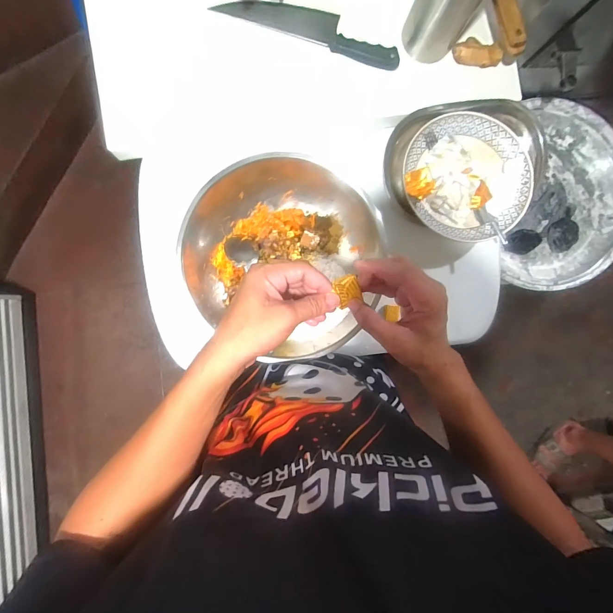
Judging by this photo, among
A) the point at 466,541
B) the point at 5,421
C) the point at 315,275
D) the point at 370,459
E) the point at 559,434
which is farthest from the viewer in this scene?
the point at 559,434

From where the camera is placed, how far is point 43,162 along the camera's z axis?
1104 mm

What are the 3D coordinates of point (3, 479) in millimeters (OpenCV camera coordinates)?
(-877, 501, 994)

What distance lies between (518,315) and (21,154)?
185.7cm

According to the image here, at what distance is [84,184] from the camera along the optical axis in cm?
116.1

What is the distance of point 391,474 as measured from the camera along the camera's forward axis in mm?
272

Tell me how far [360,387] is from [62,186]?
1.276m

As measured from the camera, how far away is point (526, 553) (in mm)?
206

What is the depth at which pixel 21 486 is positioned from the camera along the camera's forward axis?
105.5 centimetres

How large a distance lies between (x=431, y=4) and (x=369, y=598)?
0.681 metres

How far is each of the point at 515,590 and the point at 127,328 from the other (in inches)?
52.83

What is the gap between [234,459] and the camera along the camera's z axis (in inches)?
12.78

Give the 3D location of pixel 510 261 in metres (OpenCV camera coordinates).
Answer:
(0.472, -0.104, 0.795)

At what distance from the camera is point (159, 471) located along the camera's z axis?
305 millimetres

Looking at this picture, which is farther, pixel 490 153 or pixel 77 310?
pixel 77 310

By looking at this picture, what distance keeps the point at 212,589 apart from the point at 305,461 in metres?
0.116

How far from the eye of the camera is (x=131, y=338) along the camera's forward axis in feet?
4.209

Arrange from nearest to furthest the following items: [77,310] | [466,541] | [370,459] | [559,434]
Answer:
1. [466,541]
2. [370,459]
3. [77,310]
4. [559,434]

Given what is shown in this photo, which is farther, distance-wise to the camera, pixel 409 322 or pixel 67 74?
pixel 67 74

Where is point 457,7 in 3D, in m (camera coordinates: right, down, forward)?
(0.211, -0.420, 0.482)

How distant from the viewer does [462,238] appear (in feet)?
1.944

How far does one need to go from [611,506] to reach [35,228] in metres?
2.432

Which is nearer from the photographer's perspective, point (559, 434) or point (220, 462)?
point (220, 462)
